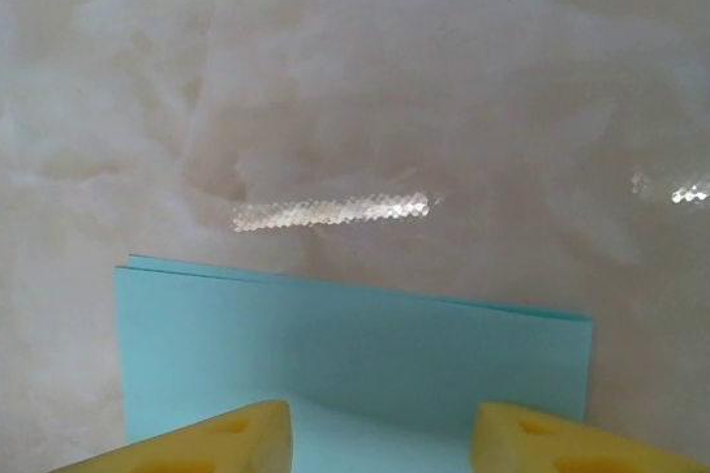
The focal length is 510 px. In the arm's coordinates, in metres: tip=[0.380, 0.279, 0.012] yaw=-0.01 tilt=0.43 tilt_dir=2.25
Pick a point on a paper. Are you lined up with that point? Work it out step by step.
Paper: pixel (384, 374)
Where the gripper would land: (393, 413)
Error right in the image ≈ -0.002 m
Error up in the image ≈ 0.008 m
Image right, in the arm's axes = (cos(yaw), sin(yaw)) = (cos(-0.01), sin(-0.01)) = (1.000, -0.010)
Image up, in the arm's axes = (-sin(yaw), cos(yaw)) = (0.010, 1.000)
Move = error right × image right + error up × image up = -0.002 × (1.000, -0.010) + 0.008 × (0.010, 1.000) = (-0.002, 0.008) m
New position = tip + move = (0.380, 0.279) + (-0.002, 0.008) = (0.378, 0.287) m
Length of the move = √((-0.002)² + 0.008²) = 0.008 m
Lined up (within 0.02 m)? 0.008 < 0.02, so yes
